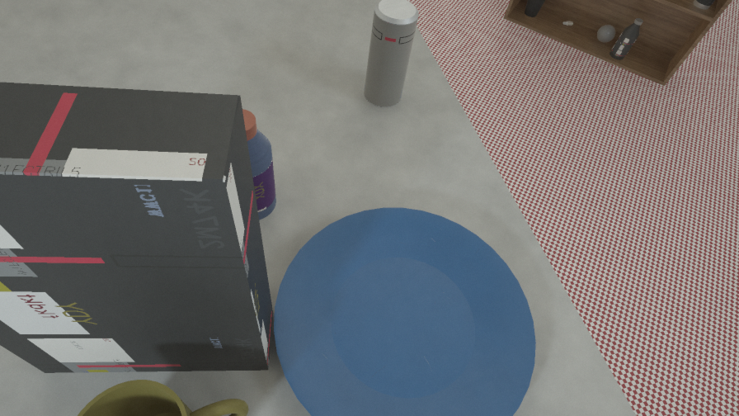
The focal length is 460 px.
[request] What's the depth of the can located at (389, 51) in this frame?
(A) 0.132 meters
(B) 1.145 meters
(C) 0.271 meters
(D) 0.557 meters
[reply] D
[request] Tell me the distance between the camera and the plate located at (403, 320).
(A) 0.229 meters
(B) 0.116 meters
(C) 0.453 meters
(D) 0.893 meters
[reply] C
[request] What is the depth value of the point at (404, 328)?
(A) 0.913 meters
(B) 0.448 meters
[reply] B
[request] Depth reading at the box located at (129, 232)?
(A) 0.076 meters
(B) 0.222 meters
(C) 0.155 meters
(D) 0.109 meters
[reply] B
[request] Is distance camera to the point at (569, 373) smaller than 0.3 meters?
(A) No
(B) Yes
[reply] A
